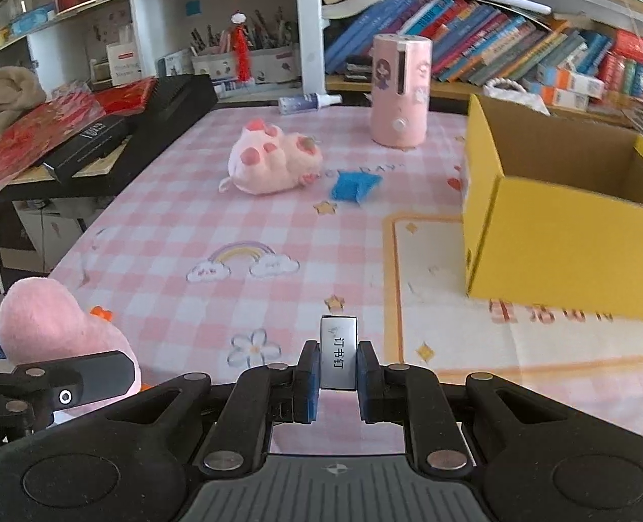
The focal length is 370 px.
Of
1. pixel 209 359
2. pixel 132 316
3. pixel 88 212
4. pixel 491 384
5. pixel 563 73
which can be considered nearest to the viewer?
pixel 491 384

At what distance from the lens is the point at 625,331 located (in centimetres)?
26.0

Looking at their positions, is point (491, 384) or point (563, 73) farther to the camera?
point (563, 73)

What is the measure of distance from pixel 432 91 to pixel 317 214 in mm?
443

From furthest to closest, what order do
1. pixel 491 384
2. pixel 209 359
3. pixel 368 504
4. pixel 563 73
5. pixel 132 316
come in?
1. pixel 563 73
2. pixel 132 316
3. pixel 209 359
4. pixel 491 384
5. pixel 368 504

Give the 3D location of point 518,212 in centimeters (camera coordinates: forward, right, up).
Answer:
(24.2, 13.9, 3.4)

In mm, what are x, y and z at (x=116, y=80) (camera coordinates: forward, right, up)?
(798, -535, 464)

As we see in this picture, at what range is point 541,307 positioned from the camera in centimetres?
29.2

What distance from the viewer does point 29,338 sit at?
0.383ft

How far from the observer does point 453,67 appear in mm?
685

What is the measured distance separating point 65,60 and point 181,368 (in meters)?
1.144

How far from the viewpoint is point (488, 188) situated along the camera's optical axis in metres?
0.266

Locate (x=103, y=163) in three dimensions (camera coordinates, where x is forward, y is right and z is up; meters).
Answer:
(0.540, -0.362, 0.159)

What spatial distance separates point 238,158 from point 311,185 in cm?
10.1

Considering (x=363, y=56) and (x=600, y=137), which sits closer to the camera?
(x=600, y=137)

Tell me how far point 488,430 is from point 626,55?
97.9 cm

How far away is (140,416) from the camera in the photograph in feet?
0.237

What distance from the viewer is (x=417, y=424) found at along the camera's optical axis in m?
0.068

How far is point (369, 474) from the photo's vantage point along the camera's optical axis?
0.054 metres

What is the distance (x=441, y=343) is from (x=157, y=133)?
542 millimetres

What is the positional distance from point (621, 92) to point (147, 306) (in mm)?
1054

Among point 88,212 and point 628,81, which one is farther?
point 88,212

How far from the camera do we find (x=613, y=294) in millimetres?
259
